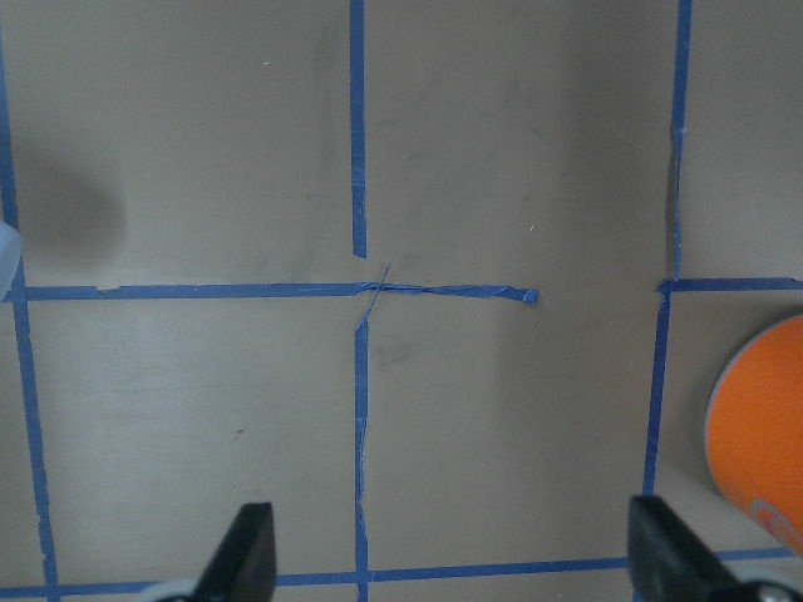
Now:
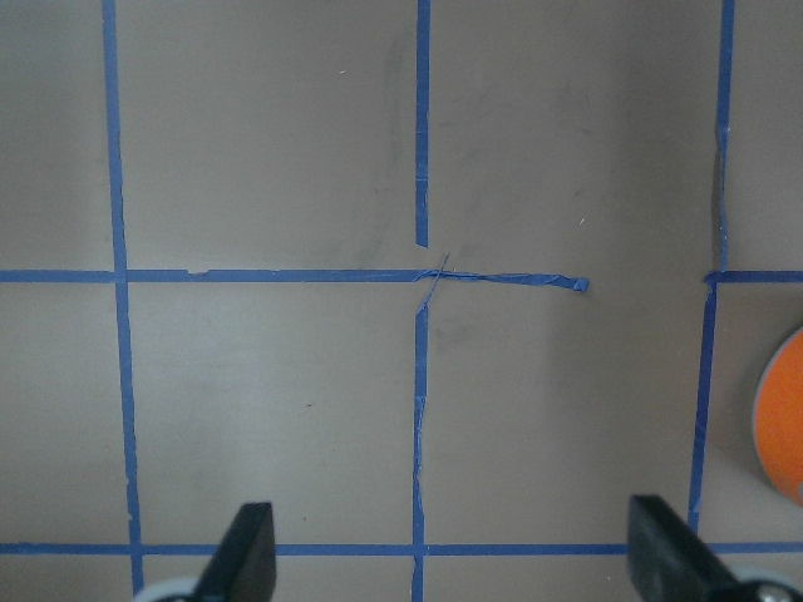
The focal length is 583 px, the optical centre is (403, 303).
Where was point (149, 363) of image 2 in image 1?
[57, 390]
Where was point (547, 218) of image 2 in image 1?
[495, 226]
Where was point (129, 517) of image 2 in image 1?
[43, 557]
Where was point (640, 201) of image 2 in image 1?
[592, 206]
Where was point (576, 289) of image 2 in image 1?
[525, 300]
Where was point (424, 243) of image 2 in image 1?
[363, 254]
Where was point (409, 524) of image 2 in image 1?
[352, 551]
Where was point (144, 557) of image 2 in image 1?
[63, 598]
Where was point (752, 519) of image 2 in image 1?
[703, 530]
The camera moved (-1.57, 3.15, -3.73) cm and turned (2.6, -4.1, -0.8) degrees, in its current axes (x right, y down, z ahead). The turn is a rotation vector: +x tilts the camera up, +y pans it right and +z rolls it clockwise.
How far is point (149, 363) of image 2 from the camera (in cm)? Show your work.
In image 1: (57, 390)
Lens distortion: small
Without the rotation = (57, 390) rotated by (-2.6, 4.1, 0.8) degrees = (108, 409)
Parallax in y = 409 − 363 = 46 px
Pixels from centre = 409 − 303 = 106 px
Depth = (focal length × move down − pixels from centre × move ahead) / parallax = (583 × 3.15 − 106 × (-3.73)) / 46 = (1836.45 − (-395.38)) / 46 = 2231.83 / 46 = 48.5 cm
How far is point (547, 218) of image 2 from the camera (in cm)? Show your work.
In image 1: (495, 226)
Lens distortion: small
Without the rotation = (495, 226) rotated by (-2.6, 4.1, 0.8) degrees = (539, 253)
Parallax in y = 253 − 218 = 35 px
Pixels from centre = 253 − 303 = -50 px
Depth = (focal length × move down − pixels from centre × move ahead) / parallax = (583 × 3.15 − (-50) × (-3.73)) / 35 = (1836.45 − 186.5) / 35 = 1649.95 / 35 = 47.1 cm
